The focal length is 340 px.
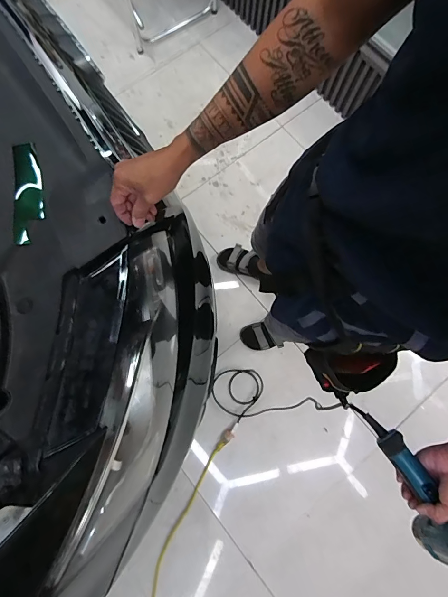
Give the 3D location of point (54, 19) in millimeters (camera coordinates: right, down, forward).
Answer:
(-337, -554, 647)

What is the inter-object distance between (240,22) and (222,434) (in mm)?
1872

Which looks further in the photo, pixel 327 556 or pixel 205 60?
pixel 205 60

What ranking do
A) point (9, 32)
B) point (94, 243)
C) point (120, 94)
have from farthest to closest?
point (120, 94), point (9, 32), point (94, 243)

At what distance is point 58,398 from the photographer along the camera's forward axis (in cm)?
41.1

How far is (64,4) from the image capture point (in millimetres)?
1527

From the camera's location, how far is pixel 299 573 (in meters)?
1.180

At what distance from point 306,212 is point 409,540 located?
3.898 feet

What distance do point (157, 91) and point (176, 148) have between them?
1386 mm

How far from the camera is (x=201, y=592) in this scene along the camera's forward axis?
45.02 inches

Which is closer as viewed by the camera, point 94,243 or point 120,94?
point 94,243

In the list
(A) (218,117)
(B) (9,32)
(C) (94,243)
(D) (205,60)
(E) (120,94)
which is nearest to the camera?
(A) (218,117)

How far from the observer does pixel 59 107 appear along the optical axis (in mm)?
520

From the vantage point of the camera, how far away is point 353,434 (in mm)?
1208

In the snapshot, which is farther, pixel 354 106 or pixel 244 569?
pixel 244 569

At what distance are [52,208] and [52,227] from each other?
30 mm

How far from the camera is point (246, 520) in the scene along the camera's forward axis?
3.858 ft

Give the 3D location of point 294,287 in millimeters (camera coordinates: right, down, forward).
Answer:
(101, -16, 490)

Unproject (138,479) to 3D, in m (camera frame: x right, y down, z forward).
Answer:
(-0.126, 0.266, 0.505)

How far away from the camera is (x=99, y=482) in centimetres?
42.6

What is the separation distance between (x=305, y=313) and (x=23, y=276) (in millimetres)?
397

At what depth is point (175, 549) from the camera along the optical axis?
1184 millimetres

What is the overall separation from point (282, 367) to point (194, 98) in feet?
4.343
